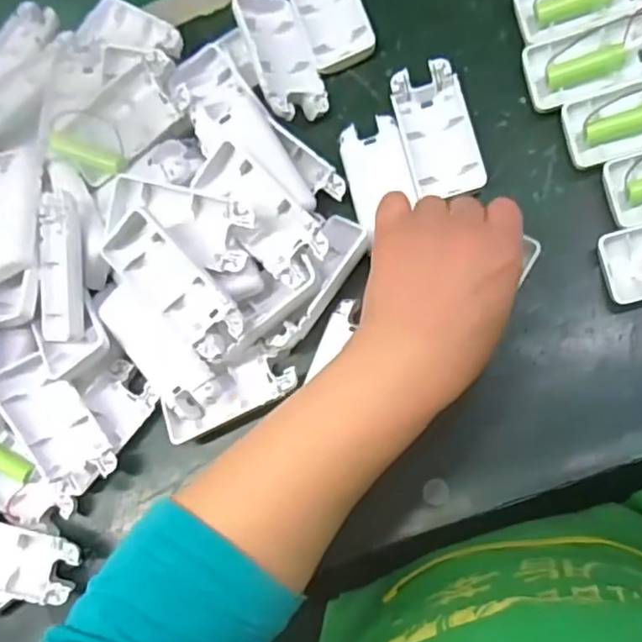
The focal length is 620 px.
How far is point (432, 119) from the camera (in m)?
0.408
